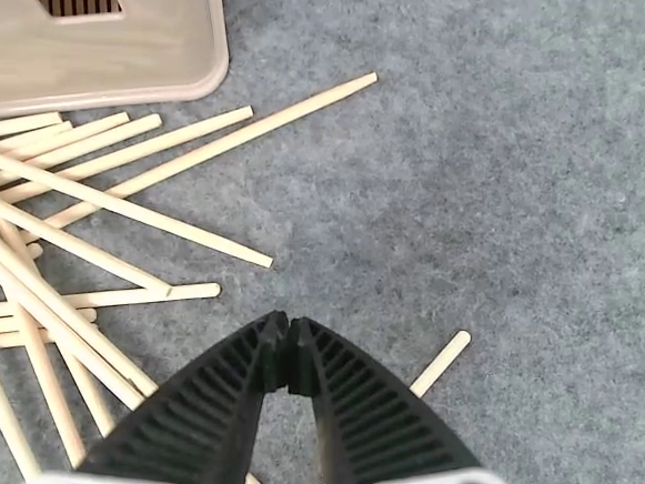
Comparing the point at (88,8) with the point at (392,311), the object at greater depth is the point at (392,311).
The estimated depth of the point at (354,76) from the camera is 221 mm.
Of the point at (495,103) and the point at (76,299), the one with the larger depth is the point at (495,103).
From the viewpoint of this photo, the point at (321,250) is 207 mm away.
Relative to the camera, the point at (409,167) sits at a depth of 216 mm.
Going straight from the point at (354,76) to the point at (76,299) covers 147 mm.
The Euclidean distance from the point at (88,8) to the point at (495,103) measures 164 mm.
